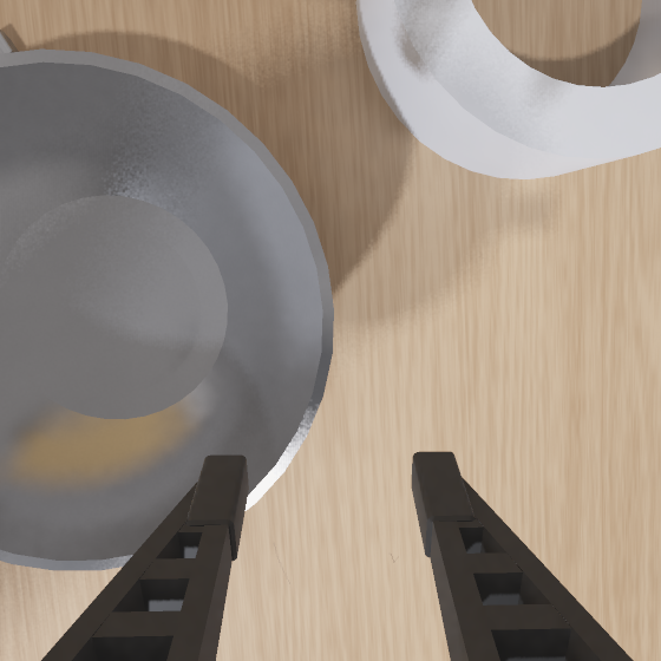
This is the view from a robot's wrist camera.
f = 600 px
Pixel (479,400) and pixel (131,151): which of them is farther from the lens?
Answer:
Pixel (479,400)
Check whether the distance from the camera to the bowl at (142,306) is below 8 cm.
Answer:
No
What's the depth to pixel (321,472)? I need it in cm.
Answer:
21.0 cm
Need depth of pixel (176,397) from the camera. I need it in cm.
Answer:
19.8 cm
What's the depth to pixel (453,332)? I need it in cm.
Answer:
20.7 cm
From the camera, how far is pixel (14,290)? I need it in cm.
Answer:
18.9 cm
